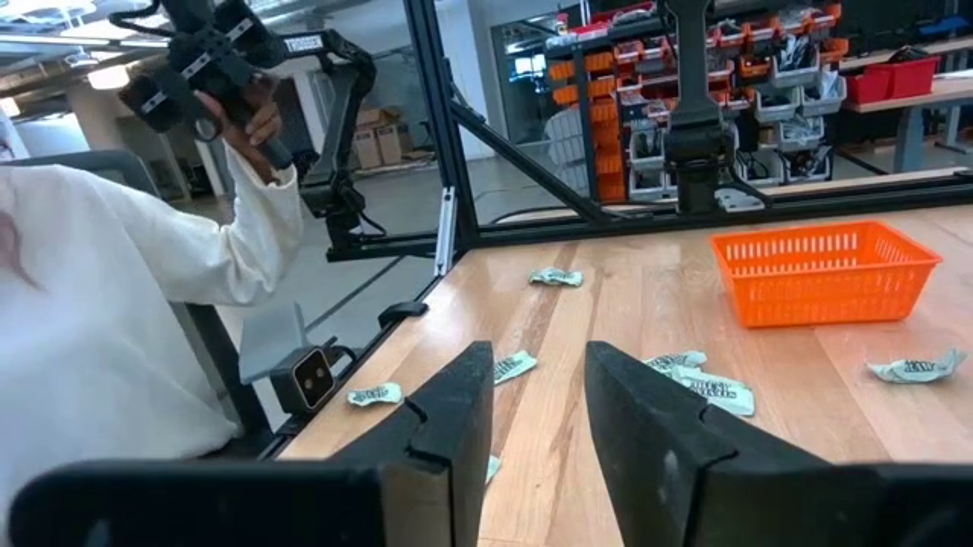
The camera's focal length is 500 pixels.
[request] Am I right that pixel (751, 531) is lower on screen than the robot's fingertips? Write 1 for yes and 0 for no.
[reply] 1
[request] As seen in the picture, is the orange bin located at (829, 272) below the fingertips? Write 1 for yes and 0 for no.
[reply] 0
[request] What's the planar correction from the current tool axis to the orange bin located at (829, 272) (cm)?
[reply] right: 25.8 and down: 7.8
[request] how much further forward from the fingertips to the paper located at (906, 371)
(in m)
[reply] 0.195
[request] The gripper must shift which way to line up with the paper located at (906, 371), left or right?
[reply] right
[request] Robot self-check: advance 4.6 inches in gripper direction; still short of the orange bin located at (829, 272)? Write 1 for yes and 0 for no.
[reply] 1
